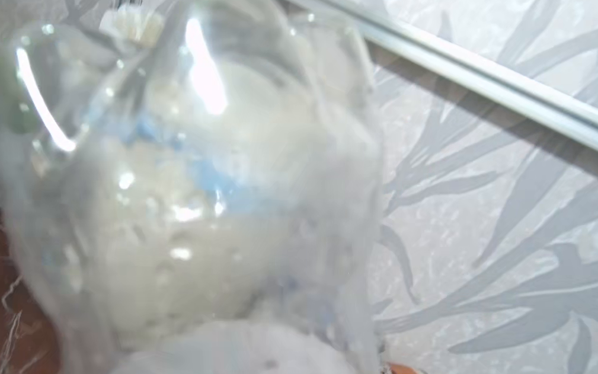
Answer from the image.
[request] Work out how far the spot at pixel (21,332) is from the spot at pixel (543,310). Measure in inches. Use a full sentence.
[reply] The straight-line distance between the spot at pixel (21,332) and the spot at pixel (543,310) is 23.3in.
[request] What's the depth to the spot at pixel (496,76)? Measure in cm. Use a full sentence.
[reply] The range from the camera to the spot at pixel (496,76) is 47.3cm.
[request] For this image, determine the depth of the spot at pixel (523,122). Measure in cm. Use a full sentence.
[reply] From where the picture was taken, the spot at pixel (523,122) is about 49.5cm away.
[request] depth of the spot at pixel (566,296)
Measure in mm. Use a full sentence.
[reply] The z-distance from the camera to the spot at pixel (566,296) is 500mm.
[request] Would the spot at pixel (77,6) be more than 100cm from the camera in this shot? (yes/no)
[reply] no
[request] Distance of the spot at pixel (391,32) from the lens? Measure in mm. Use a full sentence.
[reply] In this image, the depth of the spot at pixel (391,32) is roughly 522mm.
